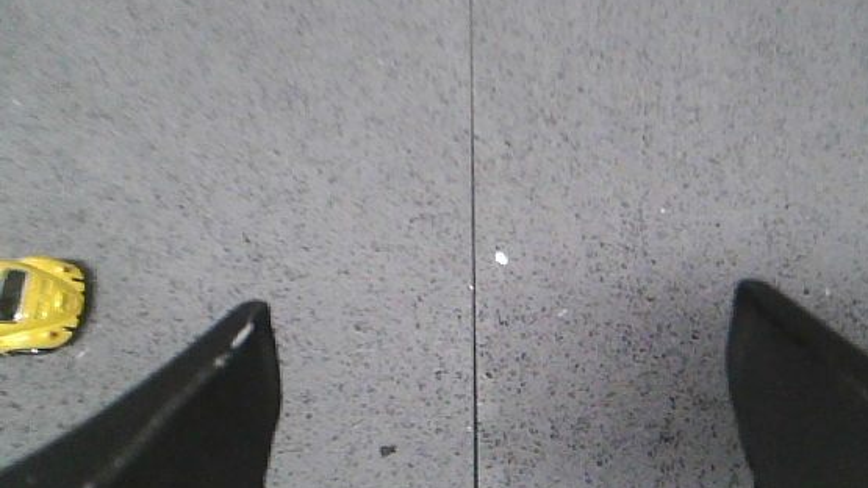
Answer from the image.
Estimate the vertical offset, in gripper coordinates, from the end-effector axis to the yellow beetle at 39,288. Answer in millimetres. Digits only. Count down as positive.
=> 131
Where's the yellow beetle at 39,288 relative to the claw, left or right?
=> left
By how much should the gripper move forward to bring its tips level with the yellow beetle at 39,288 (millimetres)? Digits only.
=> 230
